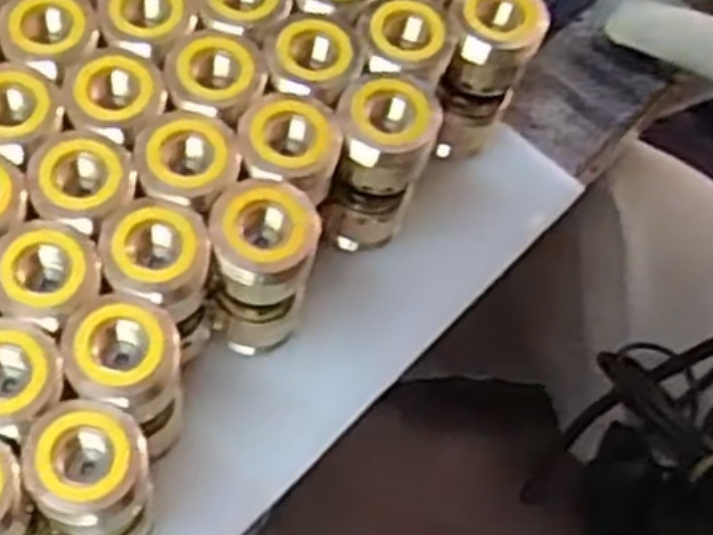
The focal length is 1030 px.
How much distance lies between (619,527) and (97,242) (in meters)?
0.315

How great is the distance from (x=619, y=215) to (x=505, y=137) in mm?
147

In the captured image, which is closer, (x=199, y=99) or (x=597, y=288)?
(x=199, y=99)

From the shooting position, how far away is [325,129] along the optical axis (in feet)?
1.382

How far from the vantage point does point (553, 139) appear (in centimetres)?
54.1

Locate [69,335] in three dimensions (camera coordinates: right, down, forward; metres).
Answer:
(-0.105, 0.025, 0.369)

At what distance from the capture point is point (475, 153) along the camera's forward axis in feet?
1.706

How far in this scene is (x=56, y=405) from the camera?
0.356 m

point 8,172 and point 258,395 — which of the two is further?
point 258,395

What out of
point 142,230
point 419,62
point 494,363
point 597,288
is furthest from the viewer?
point 494,363

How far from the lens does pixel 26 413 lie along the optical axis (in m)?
0.353

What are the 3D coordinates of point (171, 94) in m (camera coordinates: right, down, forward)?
(-0.076, -0.070, 0.415)

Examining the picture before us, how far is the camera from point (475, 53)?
1.468ft

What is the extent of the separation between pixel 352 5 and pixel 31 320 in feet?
0.633

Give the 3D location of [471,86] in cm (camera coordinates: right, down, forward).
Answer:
(5.1, -8.1, 46.8)

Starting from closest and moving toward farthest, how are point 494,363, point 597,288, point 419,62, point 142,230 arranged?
point 142,230 → point 419,62 → point 597,288 → point 494,363

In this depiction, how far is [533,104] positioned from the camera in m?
0.548

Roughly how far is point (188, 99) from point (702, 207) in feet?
1.248

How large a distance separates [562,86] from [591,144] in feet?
0.122

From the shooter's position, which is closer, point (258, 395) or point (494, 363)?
point (258, 395)

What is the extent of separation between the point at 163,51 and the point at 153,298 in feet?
0.381

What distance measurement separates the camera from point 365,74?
43.5 centimetres

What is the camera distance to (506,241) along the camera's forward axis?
1.651 feet
